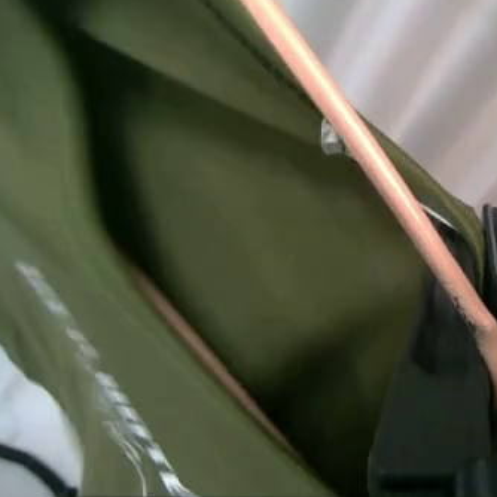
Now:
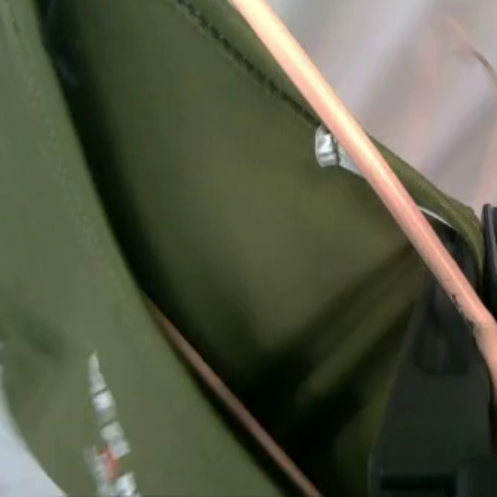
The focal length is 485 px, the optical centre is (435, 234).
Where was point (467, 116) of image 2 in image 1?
out of view
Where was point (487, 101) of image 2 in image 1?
out of view
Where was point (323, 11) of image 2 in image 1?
[474, 104]
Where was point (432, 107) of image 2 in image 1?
out of view
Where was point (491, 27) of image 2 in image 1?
out of view
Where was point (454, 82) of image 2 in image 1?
out of view
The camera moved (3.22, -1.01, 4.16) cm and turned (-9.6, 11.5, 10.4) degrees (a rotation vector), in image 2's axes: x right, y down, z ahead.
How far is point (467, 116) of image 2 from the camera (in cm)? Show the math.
Same point in image 1: out of view, so can't triangulate
Depth ~ 99.7 cm
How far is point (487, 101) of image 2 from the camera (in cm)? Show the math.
Same point in image 1: out of view, so can't triangulate
Depth ~ 96.3 cm
